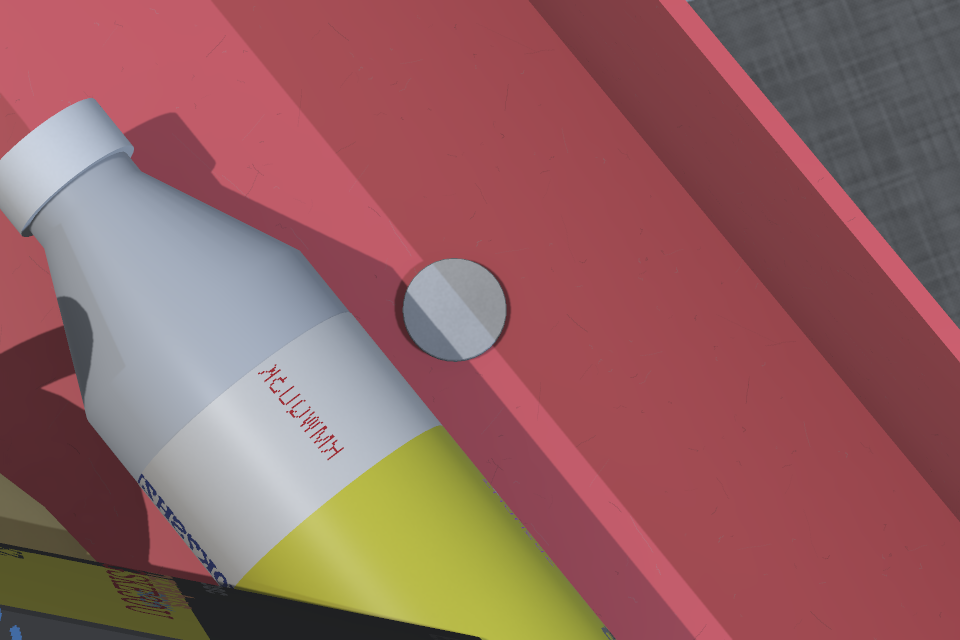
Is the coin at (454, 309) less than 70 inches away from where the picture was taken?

Yes.

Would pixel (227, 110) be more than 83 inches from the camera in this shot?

No.

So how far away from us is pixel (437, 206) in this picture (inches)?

37.4

